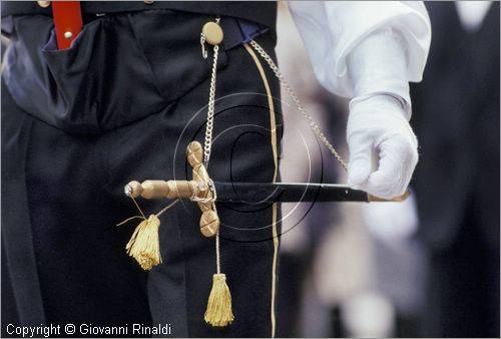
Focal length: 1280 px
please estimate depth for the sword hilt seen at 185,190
1700 millimeters
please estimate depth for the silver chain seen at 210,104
1757 millimeters
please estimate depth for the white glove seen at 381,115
1762 millimeters
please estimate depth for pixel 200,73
1759 millimeters
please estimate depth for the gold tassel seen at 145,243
1694 millimeters
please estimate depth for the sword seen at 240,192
1741 millimeters
